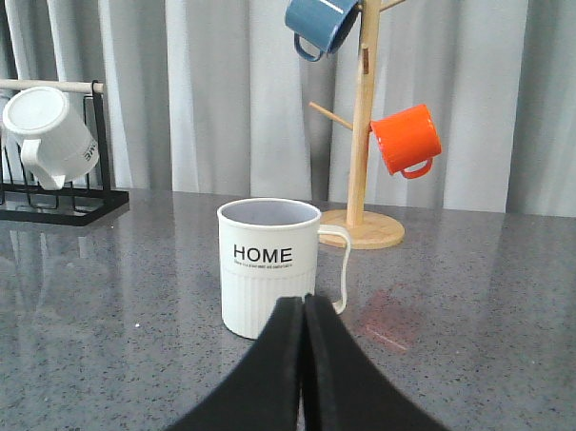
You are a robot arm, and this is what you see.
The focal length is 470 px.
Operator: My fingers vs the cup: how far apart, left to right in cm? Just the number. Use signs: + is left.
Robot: 2.7
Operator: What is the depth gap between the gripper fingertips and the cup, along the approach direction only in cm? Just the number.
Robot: 21.5
